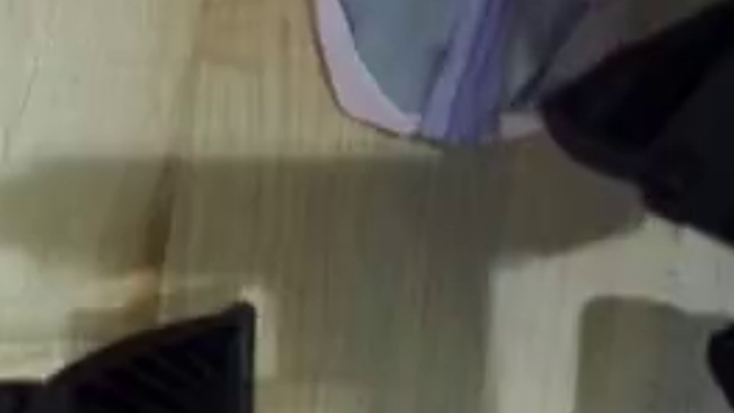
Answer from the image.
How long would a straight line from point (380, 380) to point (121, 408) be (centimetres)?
Best guess: 13.0 centimetres.
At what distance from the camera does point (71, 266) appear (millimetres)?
273 millimetres from the camera.
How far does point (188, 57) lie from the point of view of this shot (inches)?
About 11.1 inches from the camera.
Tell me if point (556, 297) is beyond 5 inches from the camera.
Yep
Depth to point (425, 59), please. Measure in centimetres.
About 24.4 centimetres from the camera.
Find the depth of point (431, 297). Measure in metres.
Point (431, 297) sits about 0.285 metres away.
